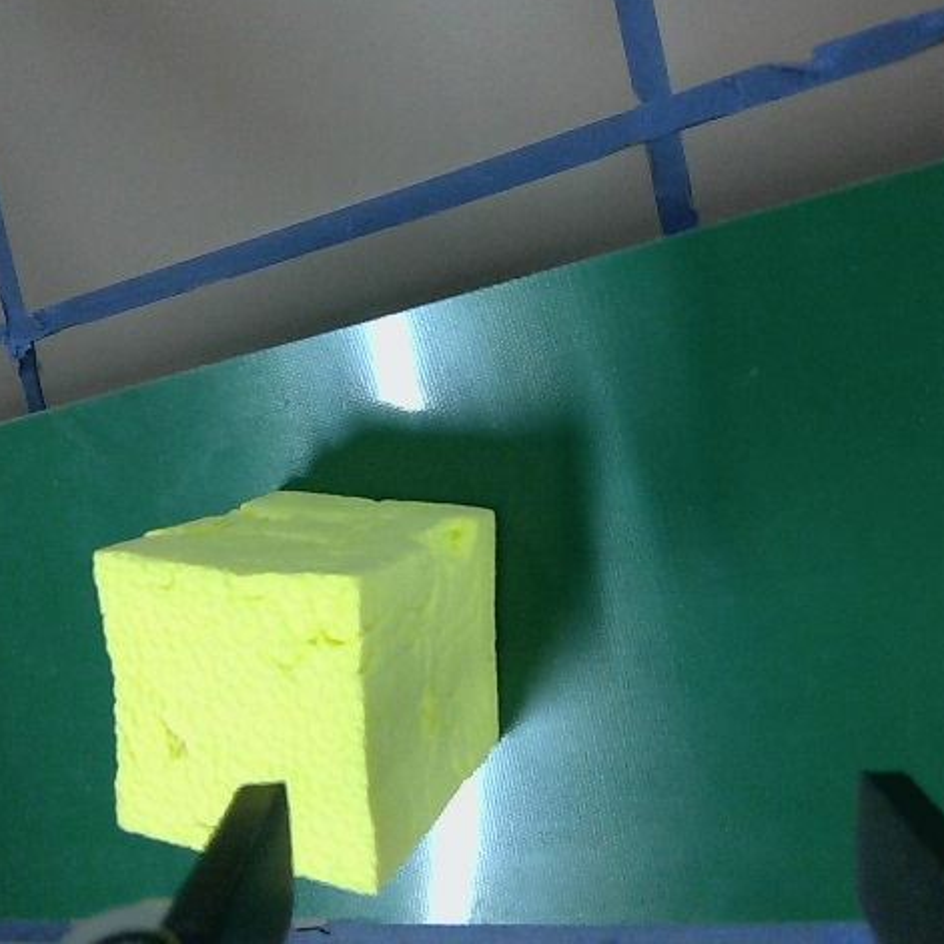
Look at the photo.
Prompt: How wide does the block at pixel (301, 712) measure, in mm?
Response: It measures about 82 mm.

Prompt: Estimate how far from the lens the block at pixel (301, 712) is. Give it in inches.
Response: Roughly 6.9 in from the viewpoint.

